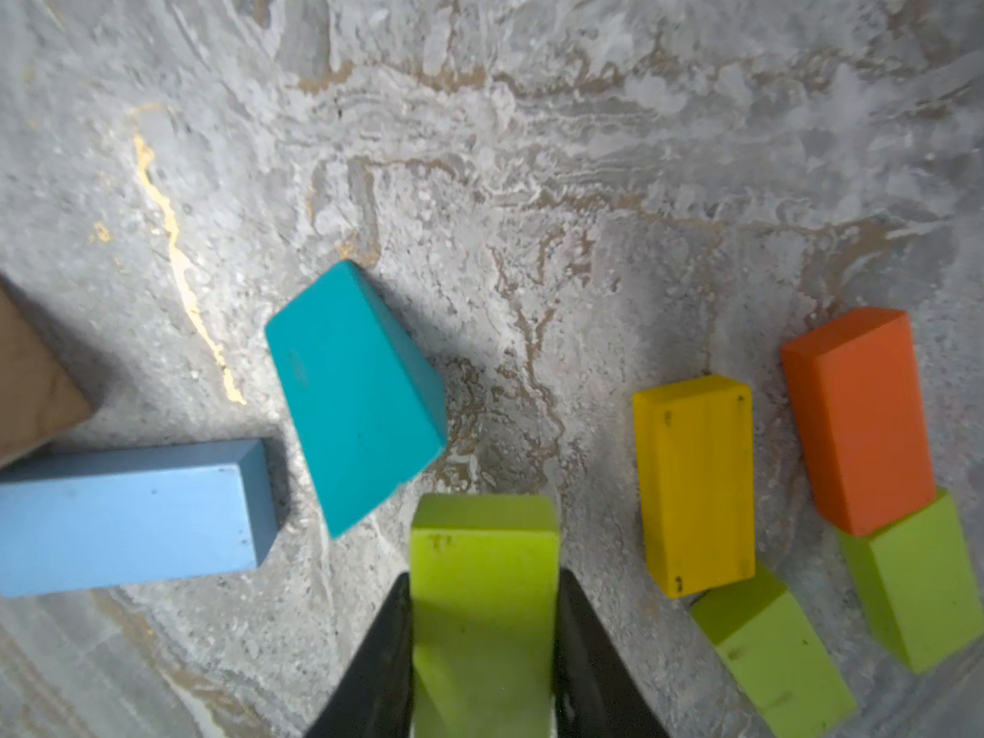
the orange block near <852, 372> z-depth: 4.6 in.
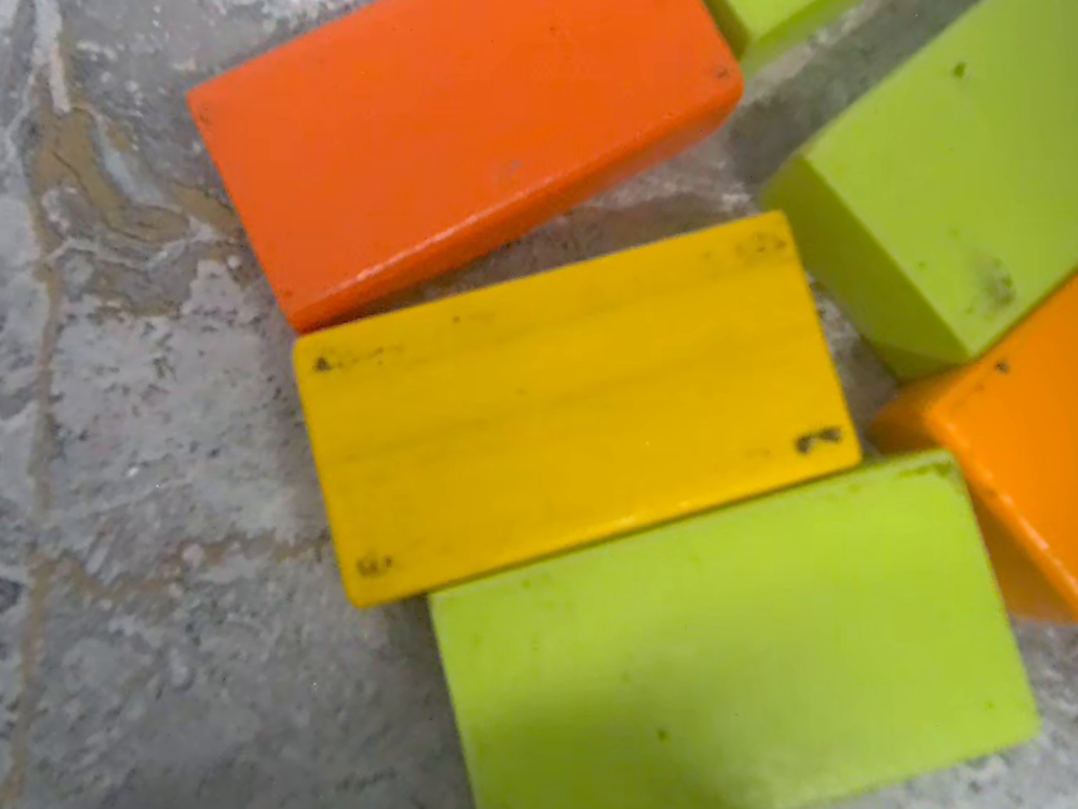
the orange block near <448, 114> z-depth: 3.7 in.
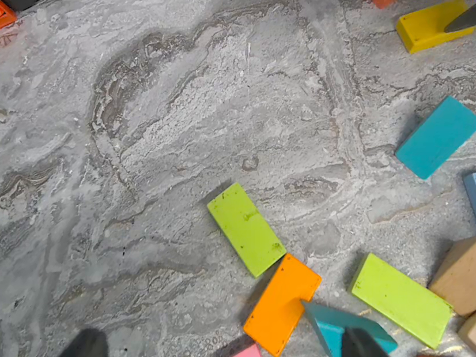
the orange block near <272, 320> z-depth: 10.3 in.
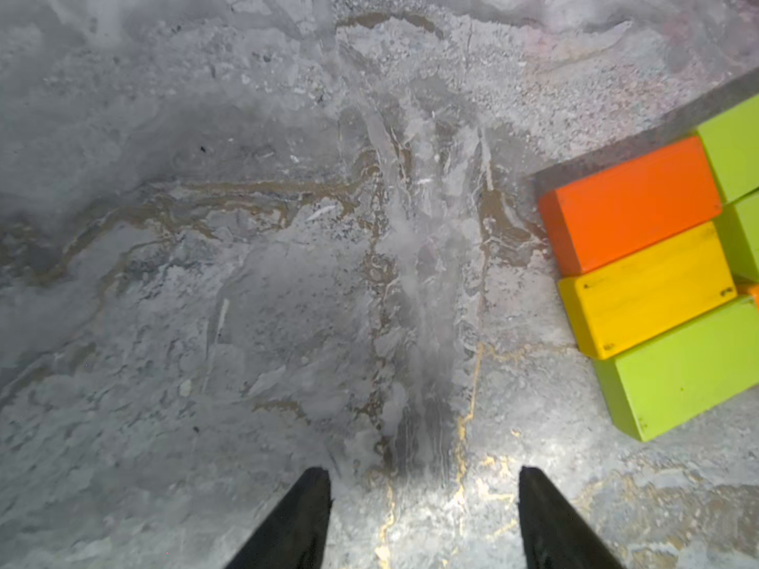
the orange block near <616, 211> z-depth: 4.8 in.
